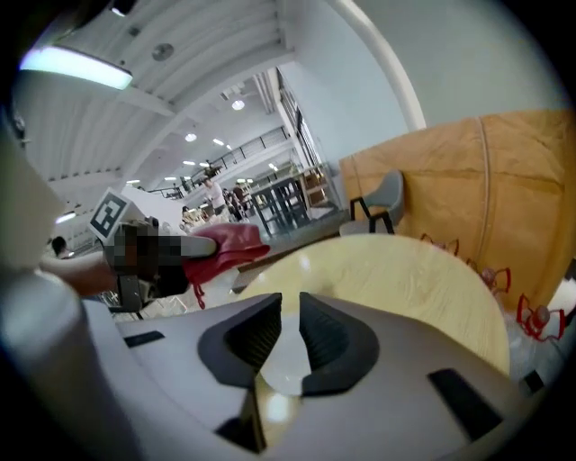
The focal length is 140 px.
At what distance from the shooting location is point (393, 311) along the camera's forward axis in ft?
0.591

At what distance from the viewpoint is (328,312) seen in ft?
0.235

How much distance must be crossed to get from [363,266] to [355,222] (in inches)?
37.00

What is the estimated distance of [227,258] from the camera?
170 millimetres

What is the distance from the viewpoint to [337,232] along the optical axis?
168.6 centimetres

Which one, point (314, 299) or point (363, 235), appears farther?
point (363, 235)

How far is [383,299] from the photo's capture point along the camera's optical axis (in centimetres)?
20.9

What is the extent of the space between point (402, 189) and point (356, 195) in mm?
865

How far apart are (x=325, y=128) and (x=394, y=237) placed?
2121mm

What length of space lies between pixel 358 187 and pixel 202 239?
1619 millimetres

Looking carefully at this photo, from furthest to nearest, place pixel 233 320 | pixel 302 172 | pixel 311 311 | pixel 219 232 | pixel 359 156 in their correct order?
pixel 302 172 → pixel 359 156 → pixel 219 232 → pixel 311 311 → pixel 233 320

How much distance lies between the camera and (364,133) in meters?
1.002

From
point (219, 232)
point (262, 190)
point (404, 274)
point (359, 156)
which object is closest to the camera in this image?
point (219, 232)

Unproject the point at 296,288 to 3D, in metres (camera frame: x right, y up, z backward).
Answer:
(0.017, -0.165, -0.334)

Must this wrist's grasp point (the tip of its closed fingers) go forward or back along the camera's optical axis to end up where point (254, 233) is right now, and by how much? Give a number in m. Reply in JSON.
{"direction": "forward", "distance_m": 0.107}

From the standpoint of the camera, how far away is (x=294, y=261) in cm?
45.0

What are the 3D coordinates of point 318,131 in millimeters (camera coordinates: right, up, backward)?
(508, 1706, -2116)

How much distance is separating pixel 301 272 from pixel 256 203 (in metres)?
2.293

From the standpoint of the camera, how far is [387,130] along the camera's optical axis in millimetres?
715

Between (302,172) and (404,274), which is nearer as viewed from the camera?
(404,274)

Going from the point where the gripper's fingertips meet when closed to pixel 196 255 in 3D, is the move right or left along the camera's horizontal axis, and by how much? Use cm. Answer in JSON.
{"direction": "left", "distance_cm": 11.2}

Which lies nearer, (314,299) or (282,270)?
(314,299)

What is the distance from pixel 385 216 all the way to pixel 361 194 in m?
0.820

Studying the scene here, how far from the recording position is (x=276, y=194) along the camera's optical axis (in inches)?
97.73

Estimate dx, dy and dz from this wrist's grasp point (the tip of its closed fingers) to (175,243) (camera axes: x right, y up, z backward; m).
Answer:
(-0.133, 0.031, -0.029)

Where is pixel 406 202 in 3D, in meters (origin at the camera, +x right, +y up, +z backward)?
(0.824, 0.167, -0.776)

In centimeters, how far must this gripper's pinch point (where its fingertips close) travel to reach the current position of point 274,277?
32.5
